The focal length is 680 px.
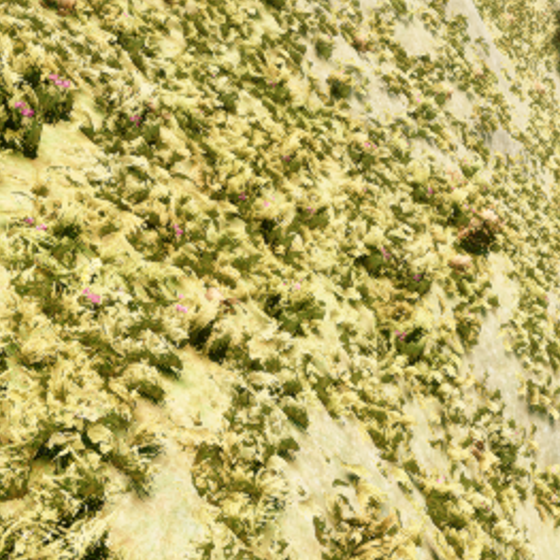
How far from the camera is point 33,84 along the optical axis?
247 inches

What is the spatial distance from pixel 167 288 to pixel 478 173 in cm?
908

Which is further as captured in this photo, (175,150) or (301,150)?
(301,150)

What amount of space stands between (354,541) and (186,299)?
2220mm

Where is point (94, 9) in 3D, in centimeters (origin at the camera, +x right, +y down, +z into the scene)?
(-203, -310, 843)

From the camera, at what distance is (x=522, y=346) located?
1011 centimetres

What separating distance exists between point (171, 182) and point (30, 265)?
8.51 ft

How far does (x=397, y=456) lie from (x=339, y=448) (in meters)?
0.94

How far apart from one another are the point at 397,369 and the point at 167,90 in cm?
408

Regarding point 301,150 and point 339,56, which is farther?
point 339,56

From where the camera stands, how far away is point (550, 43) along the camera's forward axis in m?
25.3

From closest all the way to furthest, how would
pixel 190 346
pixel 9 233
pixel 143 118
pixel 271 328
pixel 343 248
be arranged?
pixel 9 233, pixel 190 346, pixel 271 328, pixel 143 118, pixel 343 248

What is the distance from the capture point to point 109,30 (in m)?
8.41

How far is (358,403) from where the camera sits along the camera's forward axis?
6479 mm

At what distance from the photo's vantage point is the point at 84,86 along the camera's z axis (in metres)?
7.12

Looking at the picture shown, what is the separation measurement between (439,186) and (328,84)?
2533 millimetres

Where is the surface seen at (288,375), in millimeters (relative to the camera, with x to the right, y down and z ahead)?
(110, 773, 5551)

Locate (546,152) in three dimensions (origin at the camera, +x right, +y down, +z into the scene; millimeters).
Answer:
(8091, -3873, 19530)

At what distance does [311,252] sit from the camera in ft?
27.3

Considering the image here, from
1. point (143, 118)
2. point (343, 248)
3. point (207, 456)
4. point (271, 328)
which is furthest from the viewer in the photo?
point (343, 248)

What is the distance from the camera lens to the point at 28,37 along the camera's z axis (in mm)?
6722

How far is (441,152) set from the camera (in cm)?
1289

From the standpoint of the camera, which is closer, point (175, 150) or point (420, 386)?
point (175, 150)
